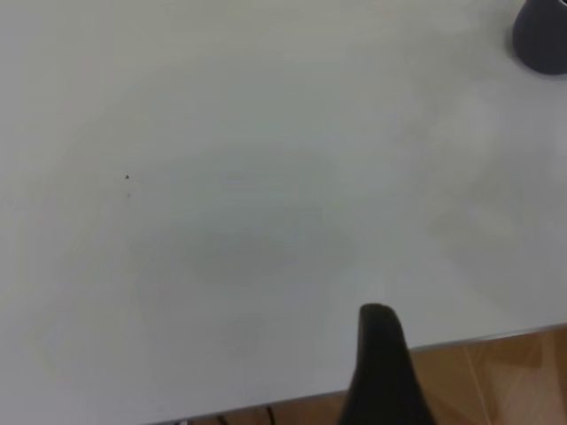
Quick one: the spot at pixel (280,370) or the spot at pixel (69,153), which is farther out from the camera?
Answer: The spot at pixel (69,153).
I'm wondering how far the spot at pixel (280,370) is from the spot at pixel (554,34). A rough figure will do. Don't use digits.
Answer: Four hundred thirty-seven millimetres.
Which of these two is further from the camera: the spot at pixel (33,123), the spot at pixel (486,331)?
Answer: The spot at pixel (33,123).
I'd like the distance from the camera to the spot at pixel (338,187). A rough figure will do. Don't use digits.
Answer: Five hundred thirty-nine millimetres.
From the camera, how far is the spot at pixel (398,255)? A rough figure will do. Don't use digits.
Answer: Five hundred eight millimetres.
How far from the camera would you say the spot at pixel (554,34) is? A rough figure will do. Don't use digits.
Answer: Five hundred sixty-four millimetres.
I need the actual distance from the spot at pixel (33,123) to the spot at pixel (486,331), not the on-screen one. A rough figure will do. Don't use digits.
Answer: Four hundred eighty-nine millimetres.
